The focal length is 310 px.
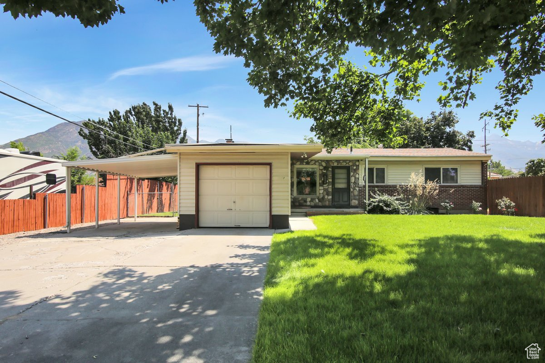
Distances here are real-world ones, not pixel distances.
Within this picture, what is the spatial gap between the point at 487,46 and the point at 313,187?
496 inches

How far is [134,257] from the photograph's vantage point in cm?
697

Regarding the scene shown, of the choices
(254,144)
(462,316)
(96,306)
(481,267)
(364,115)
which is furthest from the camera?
(254,144)

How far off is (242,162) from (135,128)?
1918 centimetres

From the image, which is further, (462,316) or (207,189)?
(207,189)

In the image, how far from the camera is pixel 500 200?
50.9ft

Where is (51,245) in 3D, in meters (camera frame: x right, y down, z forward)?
(-6.05, 1.76, 8.56)

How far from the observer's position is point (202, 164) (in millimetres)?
11367

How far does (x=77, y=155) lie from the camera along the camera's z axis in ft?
94.8

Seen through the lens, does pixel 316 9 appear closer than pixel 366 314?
No

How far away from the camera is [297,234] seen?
9281 millimetres

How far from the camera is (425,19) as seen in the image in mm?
4051

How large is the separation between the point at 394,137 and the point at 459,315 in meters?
6.76

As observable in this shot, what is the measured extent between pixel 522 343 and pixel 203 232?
892 cm

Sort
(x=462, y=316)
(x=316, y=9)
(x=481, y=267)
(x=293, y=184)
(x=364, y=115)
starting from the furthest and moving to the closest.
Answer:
(x=293, y=184) > (x=364, y=115) > (x=316, y=9) > (x=481, y=267) > (x=462, y=316)

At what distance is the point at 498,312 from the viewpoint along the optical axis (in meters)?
3.39

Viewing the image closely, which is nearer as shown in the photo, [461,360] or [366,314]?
[461,360]

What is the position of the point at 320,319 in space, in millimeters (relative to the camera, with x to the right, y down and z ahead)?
(523, 1490, 3381)

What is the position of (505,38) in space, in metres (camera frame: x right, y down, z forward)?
(3.77, -2.32, 5.07)

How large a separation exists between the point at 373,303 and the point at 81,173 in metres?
26.4

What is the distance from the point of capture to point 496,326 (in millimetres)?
3104

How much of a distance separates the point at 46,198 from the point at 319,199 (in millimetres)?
12350

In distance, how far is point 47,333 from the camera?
330 cm
